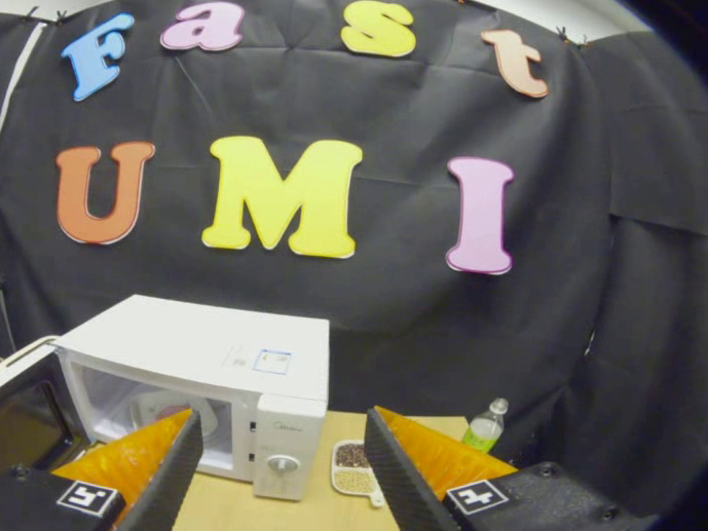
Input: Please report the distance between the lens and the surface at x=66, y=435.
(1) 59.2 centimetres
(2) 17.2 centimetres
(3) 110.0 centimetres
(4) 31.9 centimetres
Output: (4)
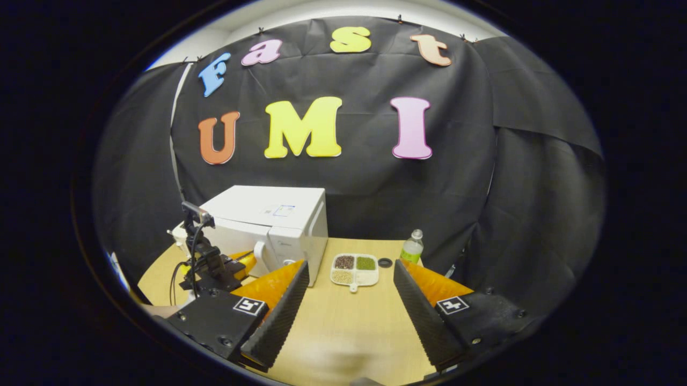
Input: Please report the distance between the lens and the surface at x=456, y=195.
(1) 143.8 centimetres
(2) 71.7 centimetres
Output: (2)
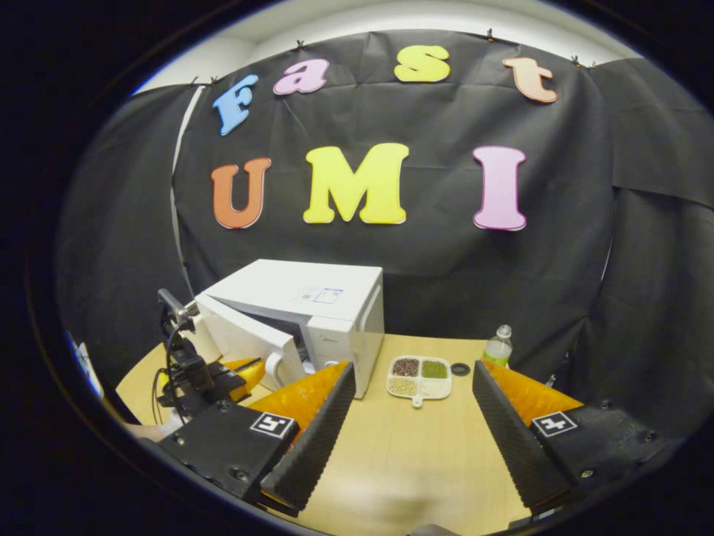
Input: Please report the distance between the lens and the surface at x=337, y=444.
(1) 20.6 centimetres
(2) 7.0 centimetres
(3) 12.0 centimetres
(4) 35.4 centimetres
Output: (4)
